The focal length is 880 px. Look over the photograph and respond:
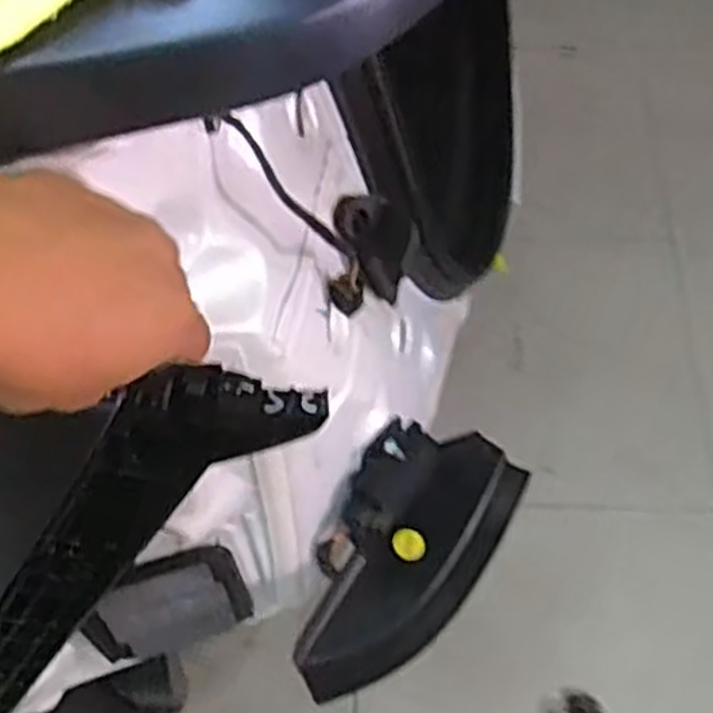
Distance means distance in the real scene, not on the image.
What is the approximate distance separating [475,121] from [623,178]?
46.96 inches

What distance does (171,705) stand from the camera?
978 millimetres

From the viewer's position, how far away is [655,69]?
7.961ft

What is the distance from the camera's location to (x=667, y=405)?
5.177 ft

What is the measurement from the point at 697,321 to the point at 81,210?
149.2 cm

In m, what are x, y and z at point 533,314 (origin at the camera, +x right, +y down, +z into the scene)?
(0.335, -0.075, 1.712)

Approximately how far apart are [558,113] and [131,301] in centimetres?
186.1

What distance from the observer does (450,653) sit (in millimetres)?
1290

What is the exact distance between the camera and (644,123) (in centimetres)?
233.6

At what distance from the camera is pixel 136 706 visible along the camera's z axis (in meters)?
0.97

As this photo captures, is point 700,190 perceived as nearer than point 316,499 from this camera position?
No

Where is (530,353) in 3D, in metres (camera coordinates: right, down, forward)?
(0.328, -0.001, 1.695)

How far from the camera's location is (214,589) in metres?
0.65

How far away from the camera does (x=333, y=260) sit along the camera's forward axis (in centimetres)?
56.1

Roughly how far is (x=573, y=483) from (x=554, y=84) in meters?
0.91

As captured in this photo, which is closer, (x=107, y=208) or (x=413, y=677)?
(x=107, y=208)

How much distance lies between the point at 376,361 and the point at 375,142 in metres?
0.15

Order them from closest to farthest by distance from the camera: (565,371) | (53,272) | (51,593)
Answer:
(53,272) → (51,593) → (565,371)

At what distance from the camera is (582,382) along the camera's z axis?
1649 mm

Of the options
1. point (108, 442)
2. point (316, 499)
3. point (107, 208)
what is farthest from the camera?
point (316, 499)

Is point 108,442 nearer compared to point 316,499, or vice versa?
point 108,442

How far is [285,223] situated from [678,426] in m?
1.24

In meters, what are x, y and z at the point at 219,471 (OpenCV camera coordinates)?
(-0.083, 0.069, 0.524)
